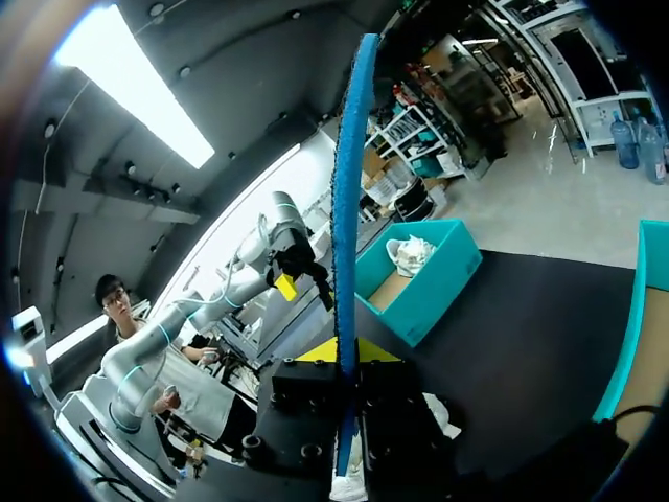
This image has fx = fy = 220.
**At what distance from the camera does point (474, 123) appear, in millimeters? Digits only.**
2561

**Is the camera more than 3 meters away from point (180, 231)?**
Yes.

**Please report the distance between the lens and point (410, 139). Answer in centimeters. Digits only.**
325.5

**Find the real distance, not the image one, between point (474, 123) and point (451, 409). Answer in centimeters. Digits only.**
372.7

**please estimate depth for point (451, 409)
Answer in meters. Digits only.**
0.285

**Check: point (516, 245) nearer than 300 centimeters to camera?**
Yes.

